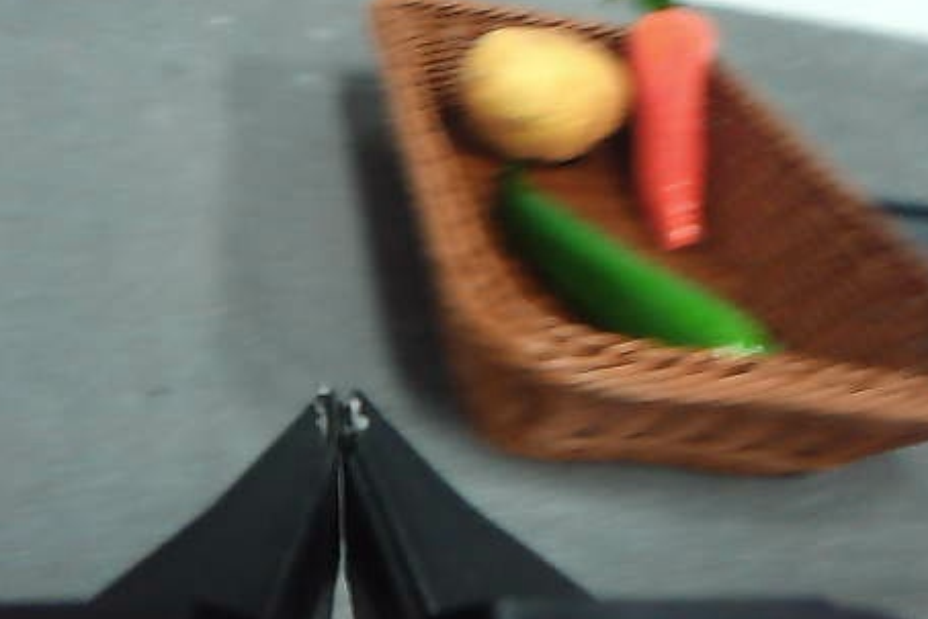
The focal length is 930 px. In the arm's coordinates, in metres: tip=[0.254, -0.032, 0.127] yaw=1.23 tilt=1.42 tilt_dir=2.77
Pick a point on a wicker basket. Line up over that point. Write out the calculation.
Wicker basket: at (634, 398)
Spot straight below the gripper: below the image
Gap right in the image ~ 0.094 m
Gap up in the image ~ 0.098 m
Image right, in the arm's axes = (cos(yaw), sin(yaw)) = (cos(1.23), sin(1.23)) = (0.334, 0.942)
Image up, in the arm's axes = (-sin(yaw), cos(yaw)) = (-0.942, 0.334)
Move = gap right * image right + gap up * image up = 0.094 * (0.334, 0.942) + 0.098 * (-0.942, 0.334) = (-0.061, 0.121) m
New position = tip + move = (0.254, -0.032) + (-0.061, 0.121) = (0.193, 0.089) m
Length of the move = sqrt((-0.061)**2 + 0.121**2) = 0.136 m
Already lined up (within 0.02 m)? 0.136 >= 0.02, so no
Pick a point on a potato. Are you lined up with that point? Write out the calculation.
Potato: at (545, 91)
Spot straight below the gripper: below the image
Gap right in the image ~ 0.102 m
Gap up in the image ~ 0.294 m
Image right, in the arm's axes = (cos(yaw), sin(yaw)) = (cos(1.23), sin(1.23)) = (0.334, 0.942)
Image up, in the arm's axes = (-sin(yaw), cos(yaw)) = (-0.942, 0.334)
Move = gap right * image right + gap up * image up = 0.102 * (0.334, 0.942) + 0.294 * (-0.942, 0.334) = (-0.243, 0.194) m
New position = tip + move = (0.254, -0.032) + (-0.243, 0.194) = (0.011, 0.162) m
Length of the move = sqrt((-0.243)**2 + 0.194**2) = 0.311 m
Lined up (within 0.02 m)? 0.311 >= 0.02, so no
